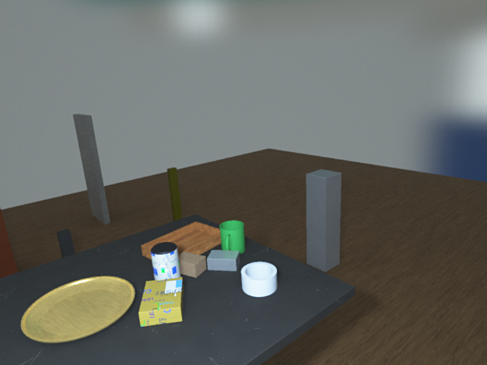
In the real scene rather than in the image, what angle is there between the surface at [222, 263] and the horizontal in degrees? 90 deg
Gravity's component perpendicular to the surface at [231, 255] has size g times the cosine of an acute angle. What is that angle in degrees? 0 deg
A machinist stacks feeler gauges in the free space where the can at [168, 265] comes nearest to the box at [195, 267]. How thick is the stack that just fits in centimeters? 1 centimeter
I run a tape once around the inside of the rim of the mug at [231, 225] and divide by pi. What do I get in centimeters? 7 centimeters
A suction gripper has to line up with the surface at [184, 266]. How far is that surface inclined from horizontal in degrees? 90 deg
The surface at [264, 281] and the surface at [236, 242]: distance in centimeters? 25 centimeters
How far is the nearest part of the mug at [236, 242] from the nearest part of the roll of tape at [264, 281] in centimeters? 13 centimeters
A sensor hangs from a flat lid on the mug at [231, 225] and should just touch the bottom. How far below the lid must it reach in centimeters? 9 centimeters
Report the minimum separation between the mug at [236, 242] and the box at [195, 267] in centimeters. 8 centimeters
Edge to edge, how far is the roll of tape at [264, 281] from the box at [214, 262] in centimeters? 6 centimeters
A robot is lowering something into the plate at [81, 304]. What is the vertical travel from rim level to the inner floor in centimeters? 2 centimeters
